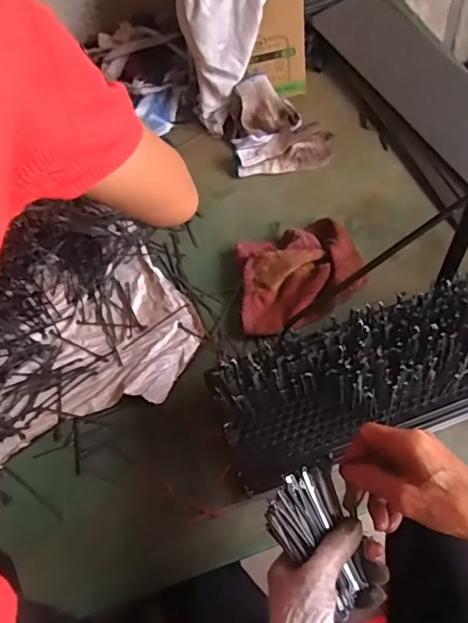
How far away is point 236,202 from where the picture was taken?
0.839 metres

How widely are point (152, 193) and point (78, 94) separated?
6.49 inches

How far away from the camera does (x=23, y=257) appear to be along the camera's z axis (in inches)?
30.04

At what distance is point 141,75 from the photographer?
1.020 meters

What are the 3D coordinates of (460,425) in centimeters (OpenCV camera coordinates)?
(28.0, 14.1, 57.5)

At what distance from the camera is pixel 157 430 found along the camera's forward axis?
0.629 m

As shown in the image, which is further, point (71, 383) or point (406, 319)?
point (71, 383)

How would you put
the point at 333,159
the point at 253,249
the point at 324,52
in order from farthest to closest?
the point at 324,52, the point at 333,159, the point at 253,249

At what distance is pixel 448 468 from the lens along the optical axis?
351mm

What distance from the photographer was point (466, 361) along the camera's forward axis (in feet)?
1.600

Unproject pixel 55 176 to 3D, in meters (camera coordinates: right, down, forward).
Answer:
(-0.132, -0.099, 0.402)

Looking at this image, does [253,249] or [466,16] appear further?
[466,16]

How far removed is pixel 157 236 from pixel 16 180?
44.4cm

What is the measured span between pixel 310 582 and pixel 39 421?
1.408 feet

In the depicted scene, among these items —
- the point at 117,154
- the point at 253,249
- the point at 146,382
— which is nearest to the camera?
the point at 117,154

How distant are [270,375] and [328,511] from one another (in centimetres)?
15.6

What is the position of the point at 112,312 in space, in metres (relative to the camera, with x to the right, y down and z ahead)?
(-0.173, 0.004, 0.740)

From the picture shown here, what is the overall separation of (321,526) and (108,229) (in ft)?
1.906

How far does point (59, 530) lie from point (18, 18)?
1.581ft

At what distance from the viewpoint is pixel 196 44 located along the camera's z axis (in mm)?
852

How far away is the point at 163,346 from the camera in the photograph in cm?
68.5

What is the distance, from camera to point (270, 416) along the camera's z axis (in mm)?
512

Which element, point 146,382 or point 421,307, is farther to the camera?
point 146,382
